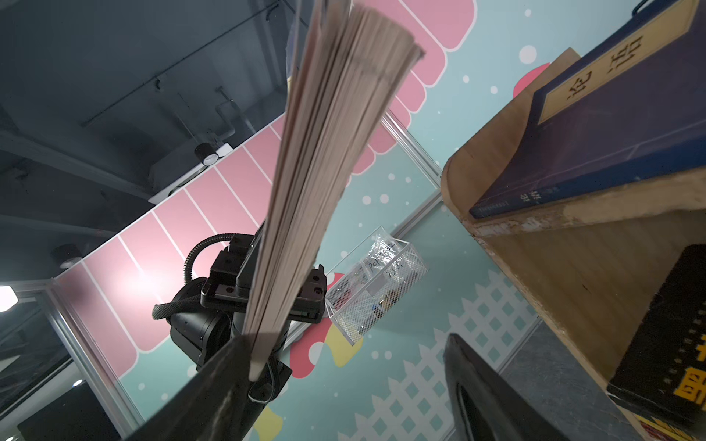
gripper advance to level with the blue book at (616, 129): 0.057 m
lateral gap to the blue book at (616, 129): 0.129 m to the right
